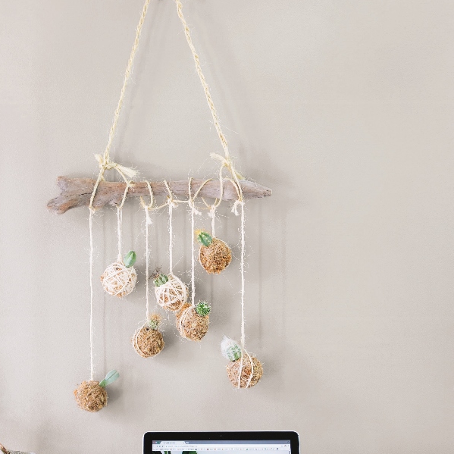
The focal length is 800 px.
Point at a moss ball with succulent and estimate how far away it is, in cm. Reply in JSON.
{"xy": [240, 364], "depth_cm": 173.3}
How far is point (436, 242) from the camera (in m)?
1.795
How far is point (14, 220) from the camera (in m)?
1.797
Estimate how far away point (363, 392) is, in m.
1.798
